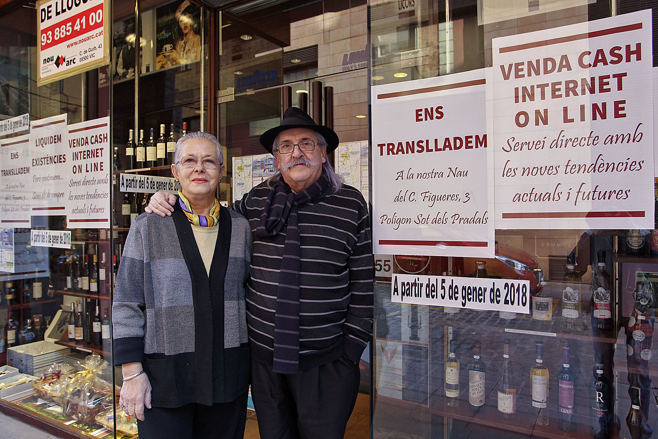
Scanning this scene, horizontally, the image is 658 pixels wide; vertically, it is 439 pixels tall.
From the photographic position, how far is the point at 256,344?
1.67 meters

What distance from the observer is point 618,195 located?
4.21 feet

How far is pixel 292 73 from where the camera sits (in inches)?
129

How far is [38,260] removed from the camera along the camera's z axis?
3.35 m

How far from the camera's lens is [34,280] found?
342cm

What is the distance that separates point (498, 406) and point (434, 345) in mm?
310

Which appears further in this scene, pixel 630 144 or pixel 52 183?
pixel 52 183

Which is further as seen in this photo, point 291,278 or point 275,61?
point 275,61

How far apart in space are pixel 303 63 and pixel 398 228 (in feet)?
6.81

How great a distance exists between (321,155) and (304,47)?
5.96 ft

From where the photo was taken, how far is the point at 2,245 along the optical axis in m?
3.50

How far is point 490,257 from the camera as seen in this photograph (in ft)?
4.82

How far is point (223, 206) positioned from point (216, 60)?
214 centimetres

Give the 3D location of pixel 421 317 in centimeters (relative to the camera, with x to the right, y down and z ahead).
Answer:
(36, 38, 163)

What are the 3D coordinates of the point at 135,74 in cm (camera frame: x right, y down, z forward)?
(-171, -128, 373)

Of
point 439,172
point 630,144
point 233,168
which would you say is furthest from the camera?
point 233,168

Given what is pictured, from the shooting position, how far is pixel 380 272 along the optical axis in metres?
1.69

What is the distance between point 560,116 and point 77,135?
2.90 meters

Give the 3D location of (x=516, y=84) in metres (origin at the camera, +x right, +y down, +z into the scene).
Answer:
(0.63, -0.45, 1.41)

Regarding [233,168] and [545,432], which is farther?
[233,168]

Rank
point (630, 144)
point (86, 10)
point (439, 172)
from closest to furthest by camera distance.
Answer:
point (630, 144) < point (439, 172) < point (86, 10)

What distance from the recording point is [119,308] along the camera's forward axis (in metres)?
1.51

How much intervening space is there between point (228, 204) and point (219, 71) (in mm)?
1117
